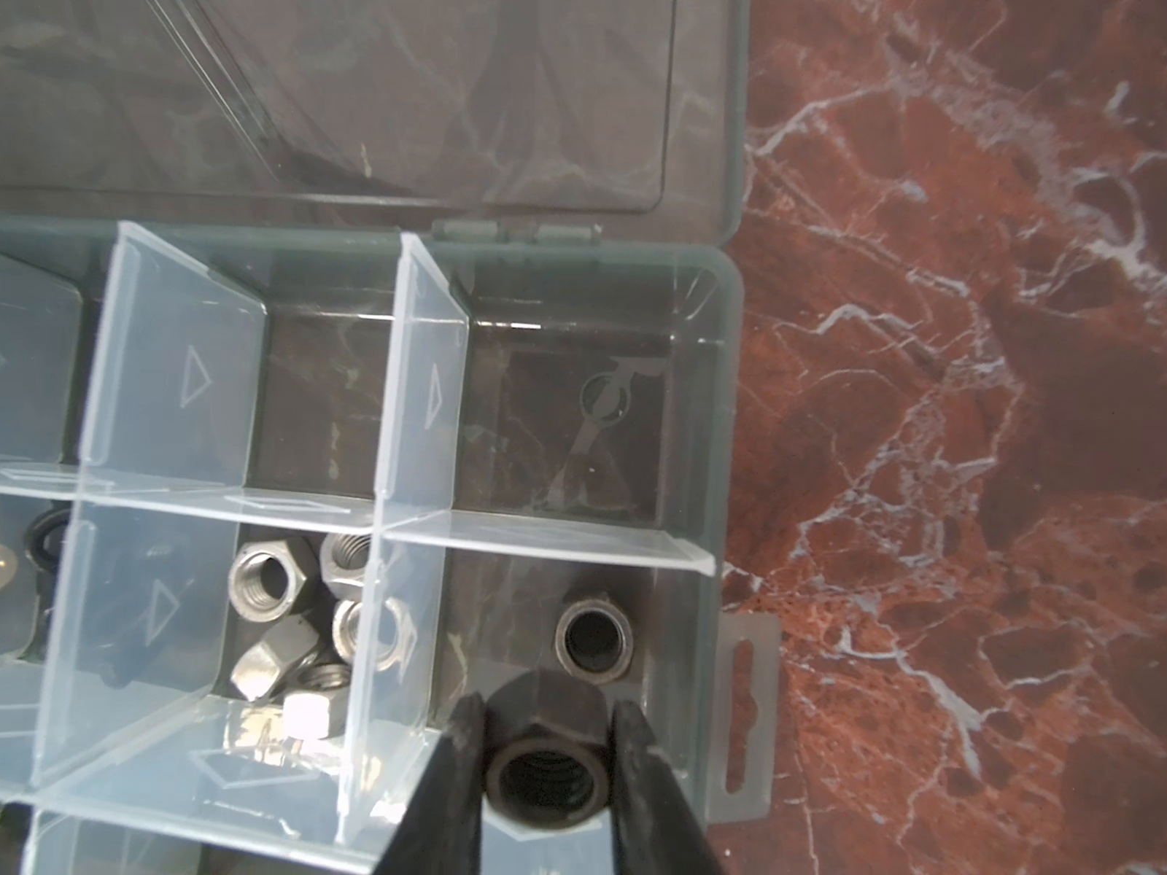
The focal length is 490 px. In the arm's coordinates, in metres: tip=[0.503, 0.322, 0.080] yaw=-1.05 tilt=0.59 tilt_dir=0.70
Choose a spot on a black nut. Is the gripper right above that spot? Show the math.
Black nut: pixel (547, 715)
Where the gripper would land: (535, 723)
Offset right in the picture ~ 0.003 m
Offset up in the picture ~ 0.005 m
Picture right, in the arm's axes = (cos(yaw), sin(yaw)) = (cos(-1.05), sin(-1.05)) = (0.498, -0.867)
Picture up, in the arm's axes = (-sin(yaw), cos(yaw)) = (0.867, 0.498)
Move = offset right * picture right + offset up * picture up = 0.003 * (0.498, -0.867) + 0.005 * (0.867, 0.498) = (0.006, 0.000) m
Target = tip + move = (0.503, 0.322) + (0.006, 0.000) = (0.509, 0.322) m
Distance to move = sqrt(0.006**2 + 0.000**2) = 0.006 m
Lined up (within 0.02 m)? 0.006 < 0.02, so yes
